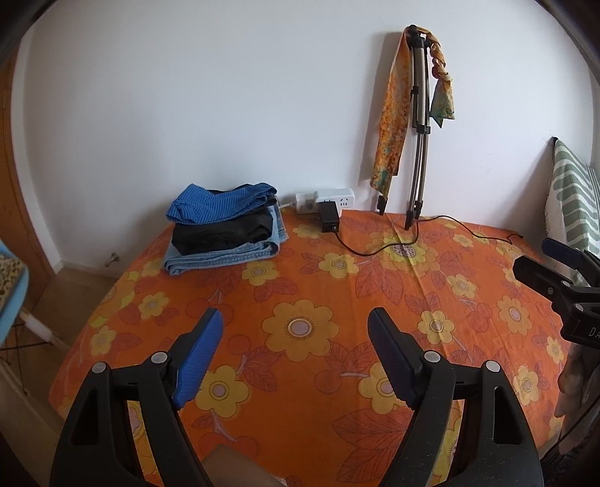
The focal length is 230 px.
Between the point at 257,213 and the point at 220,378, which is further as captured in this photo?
the point at 257,213

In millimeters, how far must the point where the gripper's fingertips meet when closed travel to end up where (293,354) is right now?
154

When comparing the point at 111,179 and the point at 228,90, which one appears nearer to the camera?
the point at 228,90

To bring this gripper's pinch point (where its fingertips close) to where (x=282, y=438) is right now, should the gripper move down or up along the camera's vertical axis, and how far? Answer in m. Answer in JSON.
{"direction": "down", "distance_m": 0.149}

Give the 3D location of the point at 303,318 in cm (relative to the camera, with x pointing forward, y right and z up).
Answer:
(30.2, 1.0, -9.4)

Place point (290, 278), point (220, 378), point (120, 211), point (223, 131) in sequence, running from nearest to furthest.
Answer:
point (220, 378)
point (290, 278)
point (223, 131)
point (120, 211)

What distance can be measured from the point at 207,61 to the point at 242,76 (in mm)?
108

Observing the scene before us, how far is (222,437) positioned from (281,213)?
501 mm

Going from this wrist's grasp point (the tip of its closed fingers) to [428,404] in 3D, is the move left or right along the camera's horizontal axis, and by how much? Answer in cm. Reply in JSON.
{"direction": "right", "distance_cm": 3.9}

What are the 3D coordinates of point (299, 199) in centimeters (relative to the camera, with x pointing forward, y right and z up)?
(54.6, 0.8, 11.9)

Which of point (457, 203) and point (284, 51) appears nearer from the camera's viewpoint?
point (284, 51)

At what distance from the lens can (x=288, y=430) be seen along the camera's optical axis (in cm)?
17.5

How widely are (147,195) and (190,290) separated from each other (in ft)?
1.497

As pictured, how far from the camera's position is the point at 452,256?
42.3cm

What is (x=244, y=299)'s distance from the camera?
1.099 ft

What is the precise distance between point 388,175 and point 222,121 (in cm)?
42.6

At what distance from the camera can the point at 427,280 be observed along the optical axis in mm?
361

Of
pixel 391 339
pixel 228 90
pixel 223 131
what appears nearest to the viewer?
pixel 391 339

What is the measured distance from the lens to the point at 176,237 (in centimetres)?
33.8

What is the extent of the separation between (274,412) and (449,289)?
34.1 cm

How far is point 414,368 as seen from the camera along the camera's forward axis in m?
0.064

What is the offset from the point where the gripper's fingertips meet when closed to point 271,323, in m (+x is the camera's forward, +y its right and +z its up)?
(0.166, -0.033, -0.065)

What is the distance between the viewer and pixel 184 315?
304 millimetres

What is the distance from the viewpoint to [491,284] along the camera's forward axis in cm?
33.9

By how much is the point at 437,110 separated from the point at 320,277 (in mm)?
464

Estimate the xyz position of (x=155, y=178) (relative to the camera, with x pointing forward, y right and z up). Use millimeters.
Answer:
(573, -421, 212)

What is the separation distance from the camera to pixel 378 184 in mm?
520
